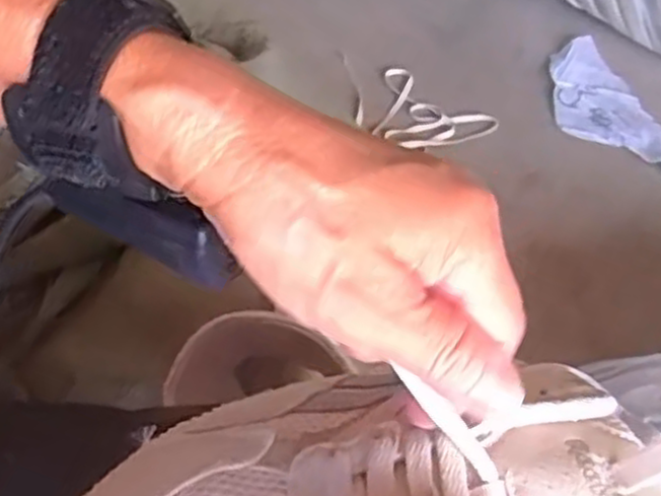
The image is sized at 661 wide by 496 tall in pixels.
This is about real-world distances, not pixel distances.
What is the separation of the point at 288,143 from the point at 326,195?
0.017 meters

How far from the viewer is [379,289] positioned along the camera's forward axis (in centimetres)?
19.6

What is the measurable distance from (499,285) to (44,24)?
0.464ft

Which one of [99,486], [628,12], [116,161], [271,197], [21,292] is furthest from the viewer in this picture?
[628,12]

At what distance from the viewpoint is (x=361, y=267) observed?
196mm

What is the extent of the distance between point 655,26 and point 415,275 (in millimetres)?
874

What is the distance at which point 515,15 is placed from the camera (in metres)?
1.088

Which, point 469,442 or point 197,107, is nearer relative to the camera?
point 197,107

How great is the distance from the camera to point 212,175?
0.648ft

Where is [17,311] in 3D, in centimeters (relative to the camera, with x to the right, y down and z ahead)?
(-25.4, 5.2, 64.3)

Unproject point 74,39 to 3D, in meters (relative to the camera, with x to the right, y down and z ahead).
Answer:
(-0.065, -0.053, 0.202)

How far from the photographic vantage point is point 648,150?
2.846ft

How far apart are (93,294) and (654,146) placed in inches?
25.31

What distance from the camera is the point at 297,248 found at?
7.68 inches

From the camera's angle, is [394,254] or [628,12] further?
[628,12]

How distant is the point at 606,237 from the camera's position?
34.07 inches

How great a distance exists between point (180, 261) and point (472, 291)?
0.337 feet

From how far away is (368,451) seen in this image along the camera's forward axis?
0.240m

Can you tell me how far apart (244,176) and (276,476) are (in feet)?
0.325

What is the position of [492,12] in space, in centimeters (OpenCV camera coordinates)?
(23.8, -34.6, 110.6)

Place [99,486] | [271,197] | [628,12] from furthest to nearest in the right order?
1. [628,12]
2. [99,486]
3. [271,197]

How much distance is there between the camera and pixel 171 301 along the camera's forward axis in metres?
0.576

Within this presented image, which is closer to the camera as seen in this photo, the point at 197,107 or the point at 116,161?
the point at 197,107
